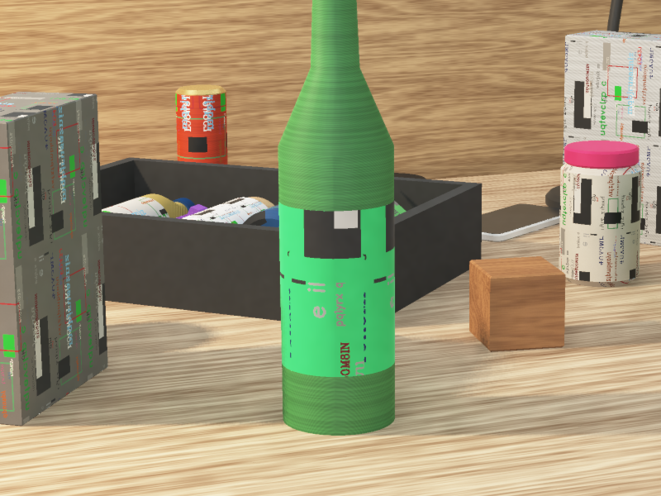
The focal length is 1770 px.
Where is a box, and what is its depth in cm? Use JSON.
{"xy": [49, 250], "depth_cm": 121.0}
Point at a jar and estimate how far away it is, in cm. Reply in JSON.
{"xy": [600, 213], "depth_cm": 152.3}
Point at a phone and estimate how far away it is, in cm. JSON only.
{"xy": [517, 221], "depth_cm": 177.8}
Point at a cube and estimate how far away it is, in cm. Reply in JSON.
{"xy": [516, 303], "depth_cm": 134.0}
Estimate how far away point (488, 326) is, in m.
1.343
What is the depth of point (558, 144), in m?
2.142
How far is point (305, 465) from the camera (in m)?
1.102
